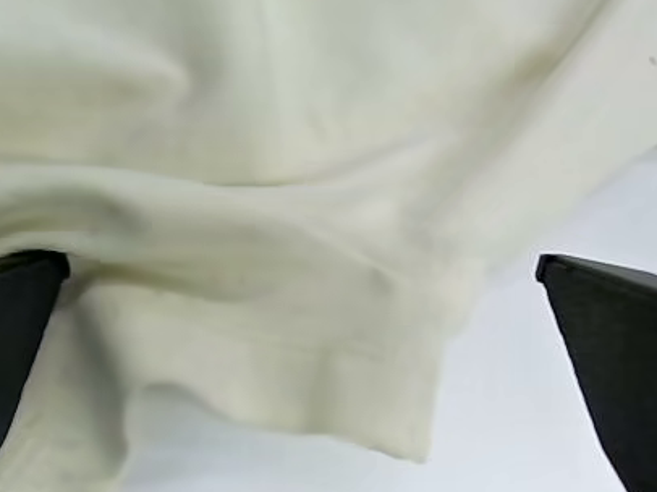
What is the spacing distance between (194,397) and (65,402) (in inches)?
0.91

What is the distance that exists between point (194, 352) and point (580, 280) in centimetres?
7.0

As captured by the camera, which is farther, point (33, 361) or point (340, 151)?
point (340, 151)

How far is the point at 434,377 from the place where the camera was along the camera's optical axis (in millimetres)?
106

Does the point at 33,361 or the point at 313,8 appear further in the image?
the point at 313,8

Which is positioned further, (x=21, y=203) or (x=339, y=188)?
(x=339, y=188)

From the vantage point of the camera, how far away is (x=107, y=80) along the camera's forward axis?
0.089 meters

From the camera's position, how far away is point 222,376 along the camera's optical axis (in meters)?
0.094

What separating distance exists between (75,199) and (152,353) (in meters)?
0.031

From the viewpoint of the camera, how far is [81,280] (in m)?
0.089

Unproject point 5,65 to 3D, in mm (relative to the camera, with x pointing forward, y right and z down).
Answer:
(83, -57, -32)

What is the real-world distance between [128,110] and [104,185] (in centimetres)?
1.7

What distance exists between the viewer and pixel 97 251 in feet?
0.285

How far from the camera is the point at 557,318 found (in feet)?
0.309

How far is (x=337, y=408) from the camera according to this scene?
0.331ft

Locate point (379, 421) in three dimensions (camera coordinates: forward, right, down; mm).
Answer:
(102, 10, 36)

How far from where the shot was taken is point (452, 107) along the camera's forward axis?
0.427 ft

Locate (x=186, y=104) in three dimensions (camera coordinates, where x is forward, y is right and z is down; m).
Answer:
(0.095, -0.028, -0.028)

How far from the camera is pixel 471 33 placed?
0.448 ft

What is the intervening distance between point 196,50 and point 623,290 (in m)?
0.085

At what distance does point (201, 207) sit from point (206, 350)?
2.7 cm
